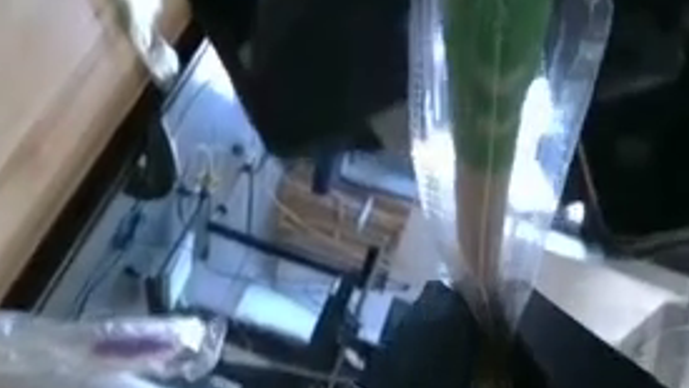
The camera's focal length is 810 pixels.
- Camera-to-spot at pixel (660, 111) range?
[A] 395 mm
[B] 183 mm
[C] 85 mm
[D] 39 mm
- [B]
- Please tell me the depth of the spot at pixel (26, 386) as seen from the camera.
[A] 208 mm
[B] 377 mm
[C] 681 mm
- [B]
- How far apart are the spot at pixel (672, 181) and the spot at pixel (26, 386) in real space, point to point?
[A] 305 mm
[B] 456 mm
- [A]
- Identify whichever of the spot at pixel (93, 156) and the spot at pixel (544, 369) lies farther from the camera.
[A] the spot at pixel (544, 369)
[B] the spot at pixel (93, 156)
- [B]
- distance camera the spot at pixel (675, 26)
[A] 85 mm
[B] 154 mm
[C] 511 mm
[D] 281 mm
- [B]
